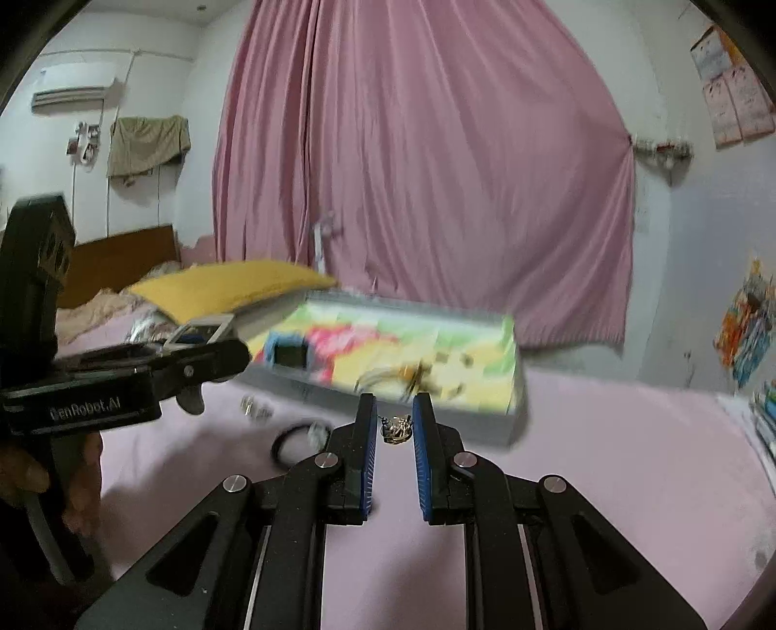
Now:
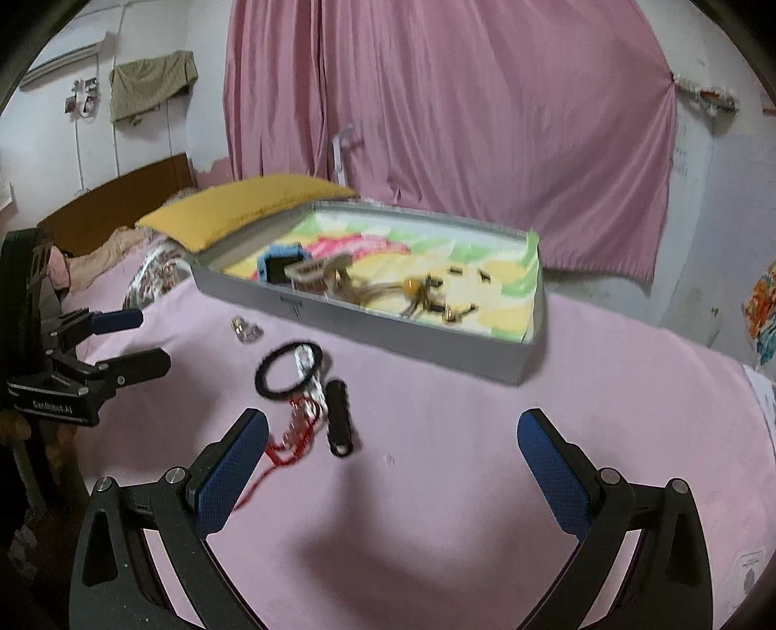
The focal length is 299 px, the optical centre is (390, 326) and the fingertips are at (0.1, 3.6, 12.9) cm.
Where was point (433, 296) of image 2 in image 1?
[426, 380]
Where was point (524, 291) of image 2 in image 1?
[503, 370]
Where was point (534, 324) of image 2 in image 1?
[515, 398]
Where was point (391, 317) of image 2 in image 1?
[391, 401]
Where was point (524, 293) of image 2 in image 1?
[504, 372]
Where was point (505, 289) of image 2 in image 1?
[487, 370]
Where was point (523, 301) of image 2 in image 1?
[503, 379]
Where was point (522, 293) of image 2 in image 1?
[502, 372]
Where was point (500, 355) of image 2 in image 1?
[490, 424]
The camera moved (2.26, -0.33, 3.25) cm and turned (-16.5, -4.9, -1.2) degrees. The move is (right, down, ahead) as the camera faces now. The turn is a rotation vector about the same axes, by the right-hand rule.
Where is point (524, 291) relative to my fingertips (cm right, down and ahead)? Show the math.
In image 1: (503, 370)
Lens distortion: too large to triangulate
Estimated depth ~ 27.7 cm
Right of the camera ~ 13.4 cm
Down from the camera ~ -3.6 cm
From the fingertips = (right, down, depth) - fingertips = (13.4, -3.6, 27.7) - (0.1, 3.6, 12.9) = (13.3, -7.2, 14.8) cm
Is that point where the fingertips would close? no
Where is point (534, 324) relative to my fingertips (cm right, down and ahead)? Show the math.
In image 1: (515, 398)
Lens distortion: too large to triangulate
Estimated depth ~ 20.0 cm
Right of the camera ~ 10.5 cm
Down from the camera ~ -0.1 cm
From the fingertips = (right, down, depth) - fingertips = (10.5, -0.1, 20.0) - (0.1, 3.6, 12.9) = (10.4, -3.7, 7.1) cm
Is that point where the fingertips would close? no
